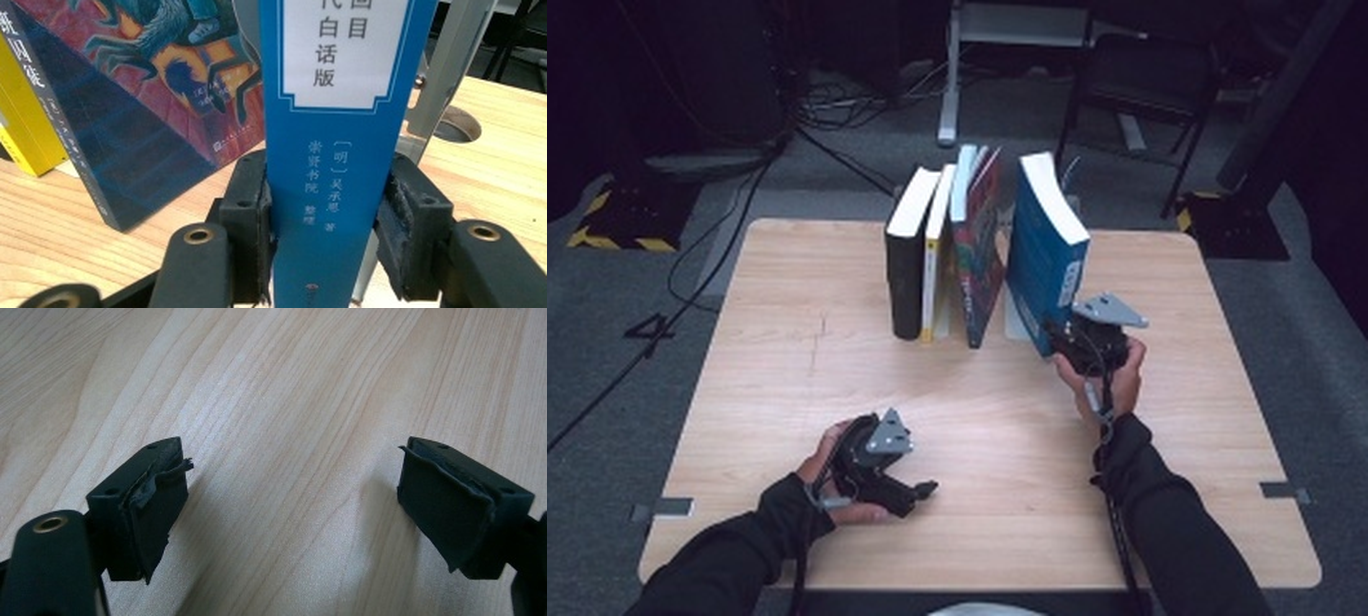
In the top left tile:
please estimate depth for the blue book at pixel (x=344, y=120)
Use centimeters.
Maybe 6.8 cm.
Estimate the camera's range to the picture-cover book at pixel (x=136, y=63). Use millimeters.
Somewhere near 163 mm.
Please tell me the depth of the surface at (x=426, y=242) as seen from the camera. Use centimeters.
That's 7.0 cm.
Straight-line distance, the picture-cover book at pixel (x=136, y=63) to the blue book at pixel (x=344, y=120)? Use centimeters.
It comes to 12.7 cm.
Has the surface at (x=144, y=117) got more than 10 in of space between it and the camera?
No
